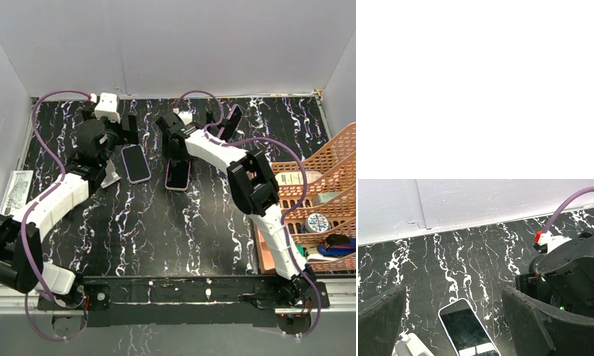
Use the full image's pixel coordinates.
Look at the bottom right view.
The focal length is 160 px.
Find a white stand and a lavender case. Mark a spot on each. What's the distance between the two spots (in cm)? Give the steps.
White stand: at (410, 347), depth ≈ 32.2 cm
Lavender case: at (468, 330), depth ≈ 33.6 cm
Offset across the image ≈ 12.4 cm
Depth offset = 33.6 − 32.2 = 1.4 cm
Straight-line distance = √(offset across the image² + depth offset²) = √(12.4² + 1.4²) = 12.5 cm
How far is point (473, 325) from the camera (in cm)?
34.1
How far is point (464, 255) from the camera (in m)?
0.458
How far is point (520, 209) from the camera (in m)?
0.521
